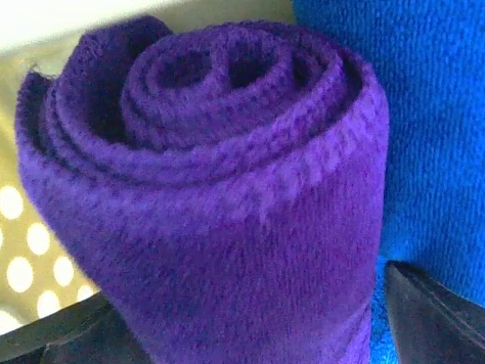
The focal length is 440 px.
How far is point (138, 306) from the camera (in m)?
0.08
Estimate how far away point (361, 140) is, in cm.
7.7
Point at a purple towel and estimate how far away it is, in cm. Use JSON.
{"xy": [203, 135], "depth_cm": 7.4}
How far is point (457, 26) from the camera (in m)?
0.09
